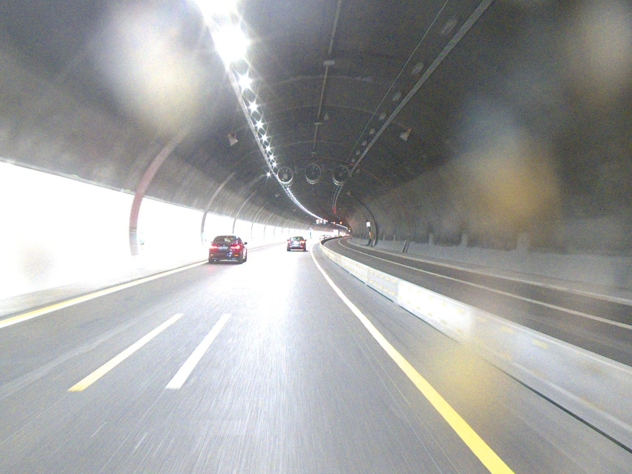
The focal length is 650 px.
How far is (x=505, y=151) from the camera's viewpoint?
2720 cm

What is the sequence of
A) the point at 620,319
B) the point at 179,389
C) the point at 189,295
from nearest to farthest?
the point at 179,389 < the point at 620,319 < the point at 189,295

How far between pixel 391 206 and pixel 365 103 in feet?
106

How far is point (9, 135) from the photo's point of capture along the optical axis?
1449 centimetres

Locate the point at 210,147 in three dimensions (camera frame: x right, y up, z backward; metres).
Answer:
(-5.57, 4.46, -34.16)

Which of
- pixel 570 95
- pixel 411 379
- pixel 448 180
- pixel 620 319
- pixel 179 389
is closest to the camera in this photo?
pixel 179 389

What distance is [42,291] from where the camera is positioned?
54.5 ft

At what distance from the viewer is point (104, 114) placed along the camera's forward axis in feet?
61.9

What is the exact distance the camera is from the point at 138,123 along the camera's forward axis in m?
22.0

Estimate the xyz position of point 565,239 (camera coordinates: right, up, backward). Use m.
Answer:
(9.11, -0.09, -24.17)

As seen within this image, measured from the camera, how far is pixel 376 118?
36.2 m

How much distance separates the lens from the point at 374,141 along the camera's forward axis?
41800 mm

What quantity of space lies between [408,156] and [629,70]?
25.5 metres

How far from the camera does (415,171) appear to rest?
44029 mm

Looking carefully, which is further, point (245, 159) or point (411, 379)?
point (245, 159)

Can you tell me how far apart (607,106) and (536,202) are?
28.9 feet

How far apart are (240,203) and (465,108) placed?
134 ft

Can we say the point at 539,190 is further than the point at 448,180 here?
No

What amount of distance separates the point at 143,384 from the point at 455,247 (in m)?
35.2

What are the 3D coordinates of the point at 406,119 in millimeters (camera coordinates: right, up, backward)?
(4602, 5710, -33446)

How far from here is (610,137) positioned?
62.9 feet

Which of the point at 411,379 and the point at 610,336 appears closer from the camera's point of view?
the point at 411,379

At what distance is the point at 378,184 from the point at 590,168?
133 ft
